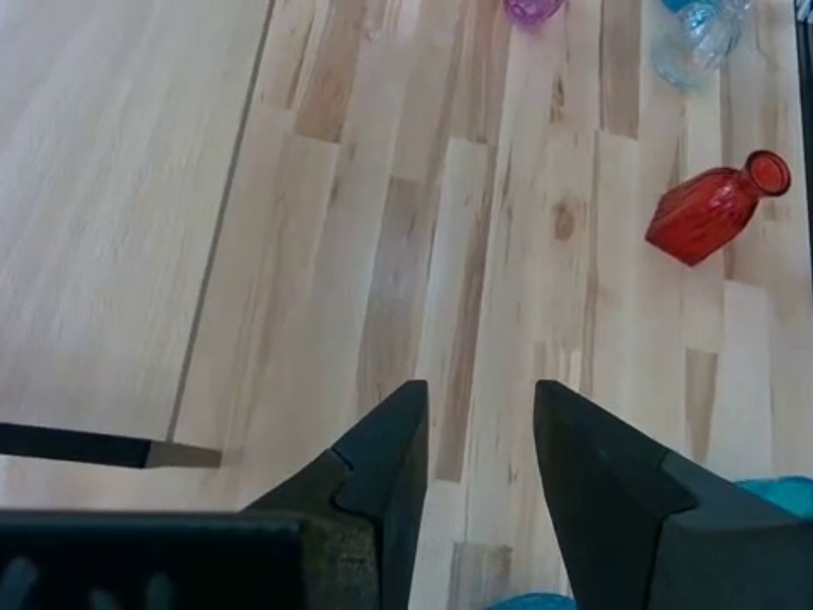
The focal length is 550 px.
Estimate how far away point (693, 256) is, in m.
0.474
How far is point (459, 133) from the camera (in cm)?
47.4
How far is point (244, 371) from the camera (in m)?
0.389
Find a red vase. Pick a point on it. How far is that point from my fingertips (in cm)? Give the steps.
Where the fingertips would meet: pixel (490, 406), depth ≈ 11.0 cm
Red vase: pixel (703, 212), depth ≈ 43.8 cm
Forward = object depth − fingertip depth = 43.8 − 11.0 = 32.8 cm
Right of the fingertips ≈ 20.2 cm
Down from the fingertips ≈ -9.7 cm
Distance = √(forward² + right² + down²) = √(32.8² + 20.2² + (-9.7)²) = 39.7 cm
